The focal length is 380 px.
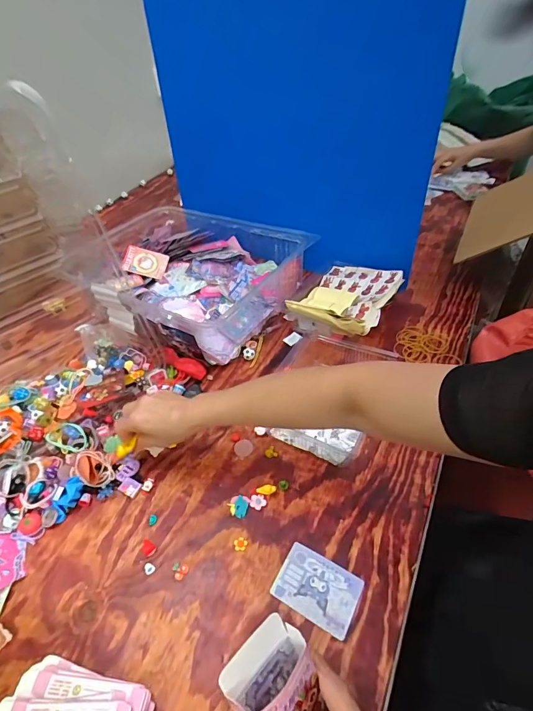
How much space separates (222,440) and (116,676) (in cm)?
28.9

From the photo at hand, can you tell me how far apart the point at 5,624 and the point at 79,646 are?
0.10m

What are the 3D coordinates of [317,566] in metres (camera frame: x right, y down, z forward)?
(0.060, 0.246, 0.441)

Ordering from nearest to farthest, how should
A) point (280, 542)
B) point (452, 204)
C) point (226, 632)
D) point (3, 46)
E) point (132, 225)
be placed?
point (226, 632) → point (280, 542) → point (132, 225) → point (452, 204) → point (3, 46)

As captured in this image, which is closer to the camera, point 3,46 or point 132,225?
point 132,225

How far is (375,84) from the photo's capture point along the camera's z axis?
438mm

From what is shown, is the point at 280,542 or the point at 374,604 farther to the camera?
the point at 280,542

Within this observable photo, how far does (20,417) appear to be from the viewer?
59.1 cm

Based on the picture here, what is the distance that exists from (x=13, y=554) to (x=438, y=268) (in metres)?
0.90

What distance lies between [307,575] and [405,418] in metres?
0.23

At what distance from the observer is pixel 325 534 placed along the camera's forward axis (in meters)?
0.47

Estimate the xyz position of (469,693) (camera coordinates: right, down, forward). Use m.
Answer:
(0.228, 0.378, 0.424)

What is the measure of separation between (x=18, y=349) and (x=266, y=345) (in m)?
0.55

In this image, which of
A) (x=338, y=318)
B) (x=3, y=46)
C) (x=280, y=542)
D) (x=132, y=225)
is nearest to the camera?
(x=280, y=542)

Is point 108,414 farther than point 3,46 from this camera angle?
No

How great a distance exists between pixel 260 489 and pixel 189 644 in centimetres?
18.0

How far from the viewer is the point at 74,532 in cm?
49.5

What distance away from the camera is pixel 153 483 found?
53.3cm

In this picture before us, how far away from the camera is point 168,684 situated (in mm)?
377

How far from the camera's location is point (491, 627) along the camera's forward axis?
0.45 m

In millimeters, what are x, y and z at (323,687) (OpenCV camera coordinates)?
(49, 280, 320)

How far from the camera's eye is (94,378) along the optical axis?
0.64 m

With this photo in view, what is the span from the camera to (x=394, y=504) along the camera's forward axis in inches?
19.20
